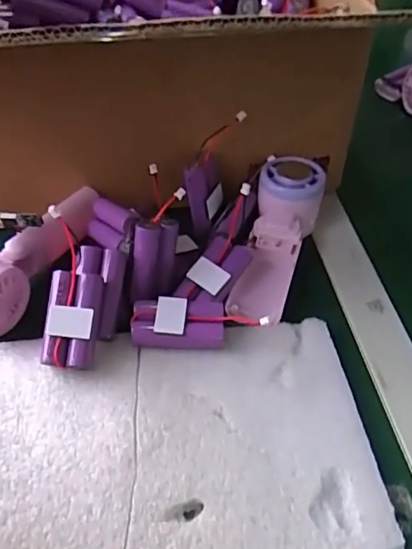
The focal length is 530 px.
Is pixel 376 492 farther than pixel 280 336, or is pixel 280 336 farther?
pixel 280 336

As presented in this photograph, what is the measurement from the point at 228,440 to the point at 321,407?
0.214ft

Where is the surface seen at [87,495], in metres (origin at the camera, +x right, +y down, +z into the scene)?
(-0.069, 0.130, 0.299)

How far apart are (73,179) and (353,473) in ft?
1.048

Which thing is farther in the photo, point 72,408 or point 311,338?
point 311,338

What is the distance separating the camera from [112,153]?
17.50 inches

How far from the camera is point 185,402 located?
34.9 cm

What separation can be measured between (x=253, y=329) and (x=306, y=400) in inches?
2.71

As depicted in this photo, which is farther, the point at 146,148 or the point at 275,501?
the point at 146,148

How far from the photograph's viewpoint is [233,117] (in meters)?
0.448

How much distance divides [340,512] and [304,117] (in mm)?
322

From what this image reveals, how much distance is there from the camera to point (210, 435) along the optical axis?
0.333 m

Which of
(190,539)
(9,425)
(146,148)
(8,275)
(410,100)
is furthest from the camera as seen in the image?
(410,100)

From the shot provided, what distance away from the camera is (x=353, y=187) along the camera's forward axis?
0.776 meters

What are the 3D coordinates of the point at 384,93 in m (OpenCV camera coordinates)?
(0.223, -0.224, 0.706)

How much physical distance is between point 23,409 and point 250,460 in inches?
5.99

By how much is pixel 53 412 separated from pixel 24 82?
235mm

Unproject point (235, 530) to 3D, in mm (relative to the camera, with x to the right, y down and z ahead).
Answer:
(16, 145, 290)

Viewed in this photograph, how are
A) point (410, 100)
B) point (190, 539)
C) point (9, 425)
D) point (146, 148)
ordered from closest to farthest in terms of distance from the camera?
point (190, 539) → point (9, 425) → point (146, 148) → point (410, 100)

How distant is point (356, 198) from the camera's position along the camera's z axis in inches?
30.35

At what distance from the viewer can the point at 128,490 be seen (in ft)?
0.992

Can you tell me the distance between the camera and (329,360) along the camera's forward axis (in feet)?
1.222

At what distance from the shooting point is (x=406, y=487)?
323 millimetres
